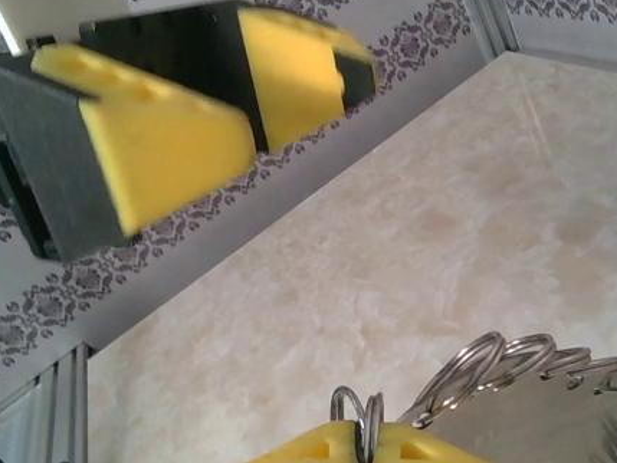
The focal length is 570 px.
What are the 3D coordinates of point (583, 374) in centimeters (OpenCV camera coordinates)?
(5.1, 2.7, 10.0)

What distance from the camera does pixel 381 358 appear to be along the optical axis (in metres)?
0.481

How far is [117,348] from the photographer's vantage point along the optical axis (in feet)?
2.413

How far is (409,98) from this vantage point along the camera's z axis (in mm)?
815

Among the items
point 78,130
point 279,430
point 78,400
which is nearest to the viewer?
point 78,130

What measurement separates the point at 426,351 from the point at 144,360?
0.366 metres

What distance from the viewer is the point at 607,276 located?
41.5cm

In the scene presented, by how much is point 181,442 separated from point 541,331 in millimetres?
343

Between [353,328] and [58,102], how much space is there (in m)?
0.419

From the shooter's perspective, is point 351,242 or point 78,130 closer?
point 78,130

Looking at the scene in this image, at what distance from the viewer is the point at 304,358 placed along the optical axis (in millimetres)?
535

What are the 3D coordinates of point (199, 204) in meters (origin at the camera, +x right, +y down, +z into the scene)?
(-0.144, -0.035, 0.775)

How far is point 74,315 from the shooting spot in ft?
2.547

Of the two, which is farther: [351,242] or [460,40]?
[460,40]

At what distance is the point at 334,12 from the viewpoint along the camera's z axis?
2.416 feet

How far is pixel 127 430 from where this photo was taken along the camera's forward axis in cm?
59.8

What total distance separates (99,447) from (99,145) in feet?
1.802

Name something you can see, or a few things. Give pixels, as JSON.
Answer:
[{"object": "keyring", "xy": [568, 433]}]
